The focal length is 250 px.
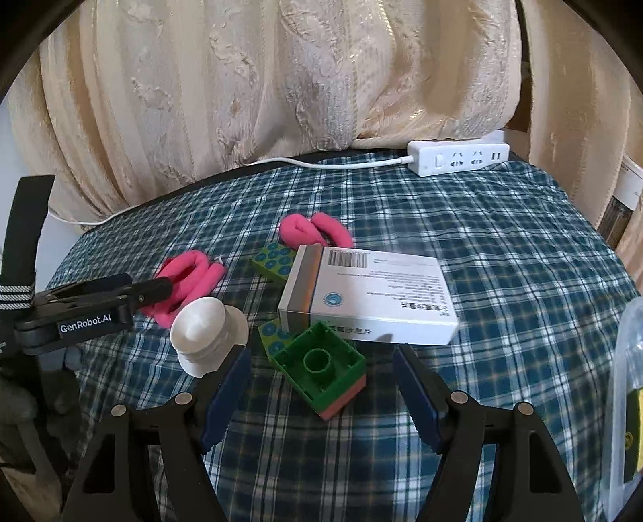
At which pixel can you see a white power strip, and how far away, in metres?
(458, 163), 0.281 metres

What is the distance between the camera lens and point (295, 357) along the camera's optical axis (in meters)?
0.12

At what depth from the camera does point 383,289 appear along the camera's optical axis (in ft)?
0.47

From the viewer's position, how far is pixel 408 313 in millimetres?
128

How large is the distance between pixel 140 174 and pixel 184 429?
0.58m

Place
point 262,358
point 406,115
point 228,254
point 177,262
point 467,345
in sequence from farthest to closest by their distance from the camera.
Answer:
point 406,115 → point 228,254 → point 177,262 → point 262,358 → point 467,345

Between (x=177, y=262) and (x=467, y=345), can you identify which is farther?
(x=177, y=262)

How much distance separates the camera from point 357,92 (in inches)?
10.34

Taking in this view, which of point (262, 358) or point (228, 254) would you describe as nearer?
point (262, 358)

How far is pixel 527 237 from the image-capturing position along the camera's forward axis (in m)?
0.19

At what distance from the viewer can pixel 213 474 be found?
0.11 meters

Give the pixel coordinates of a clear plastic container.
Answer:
[627,361]

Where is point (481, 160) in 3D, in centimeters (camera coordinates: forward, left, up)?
(28.1, -23.6, 18.3)

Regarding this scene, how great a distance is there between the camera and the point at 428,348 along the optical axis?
0.465 feet

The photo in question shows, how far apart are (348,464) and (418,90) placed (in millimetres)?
457

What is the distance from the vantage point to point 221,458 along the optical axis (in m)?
0.11

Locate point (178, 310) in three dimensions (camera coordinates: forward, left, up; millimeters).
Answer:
(182, 122, -24)

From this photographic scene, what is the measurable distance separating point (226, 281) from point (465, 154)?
34.5 cm

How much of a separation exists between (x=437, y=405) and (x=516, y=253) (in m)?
0.19

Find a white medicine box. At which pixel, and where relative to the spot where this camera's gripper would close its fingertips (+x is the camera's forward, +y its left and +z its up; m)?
(370,293), offset (0.010, -0.026, 0.030)
